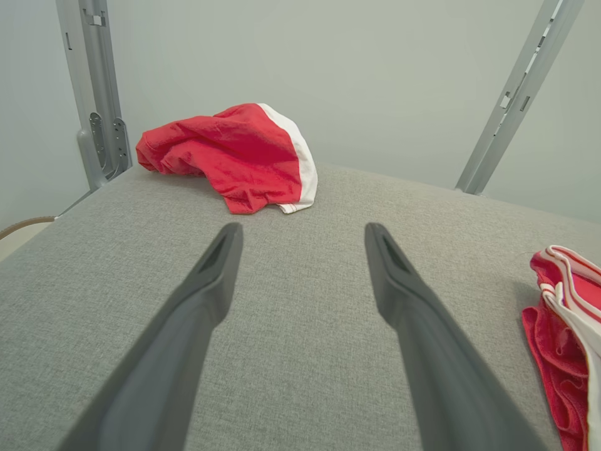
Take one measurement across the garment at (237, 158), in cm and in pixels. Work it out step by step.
True span ≈ 22.3 cm
Endpoints: (138, 158), (312, 158)
Apparent span = 312 − 138 = 174 px
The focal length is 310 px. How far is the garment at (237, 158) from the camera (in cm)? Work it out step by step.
Distance = focal length × true span / apparent span = 310 × 22.3 / 174 = 39.7 cm
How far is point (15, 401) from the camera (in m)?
0.18
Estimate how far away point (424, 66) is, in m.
0.69
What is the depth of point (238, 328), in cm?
23.9
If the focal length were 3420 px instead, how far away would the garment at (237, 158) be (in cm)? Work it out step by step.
Distance = focal length × true span / apparent span = 3420 × 22.3 / 174 = 438.3 cm
